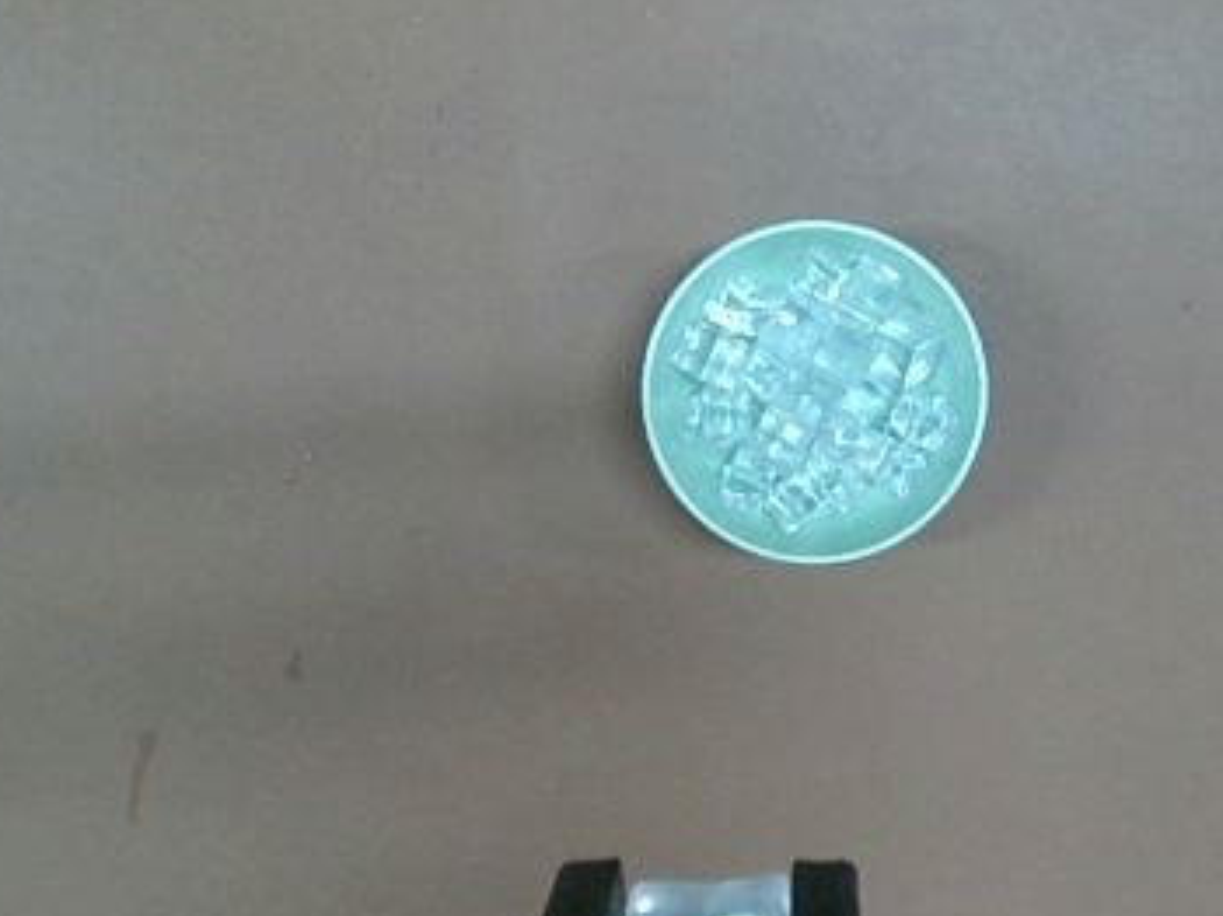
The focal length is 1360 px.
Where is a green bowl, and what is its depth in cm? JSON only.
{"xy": [882, 515], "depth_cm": 54.9}
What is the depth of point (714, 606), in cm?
59.4
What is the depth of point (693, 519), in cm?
58.7
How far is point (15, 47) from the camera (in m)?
0.554
